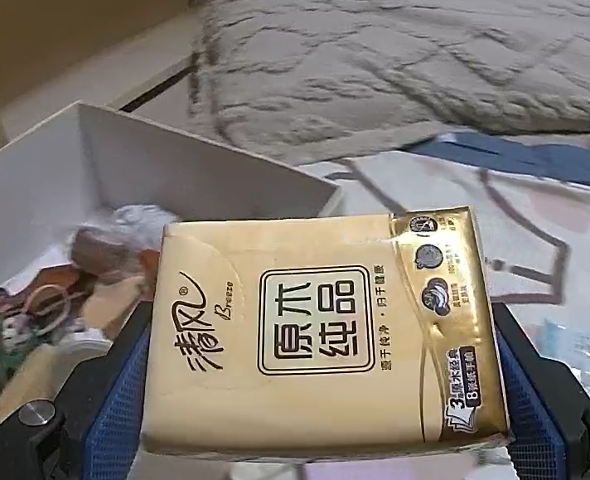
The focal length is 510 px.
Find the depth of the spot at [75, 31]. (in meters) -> around 0.830 meters
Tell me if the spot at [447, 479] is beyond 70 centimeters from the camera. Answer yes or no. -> no
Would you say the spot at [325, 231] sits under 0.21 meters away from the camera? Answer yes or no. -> yes
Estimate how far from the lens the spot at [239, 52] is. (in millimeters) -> around 565 millimeters
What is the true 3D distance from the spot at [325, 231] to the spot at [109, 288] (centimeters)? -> around 29.0 centimeters
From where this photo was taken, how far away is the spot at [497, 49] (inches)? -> around 22.1 inches
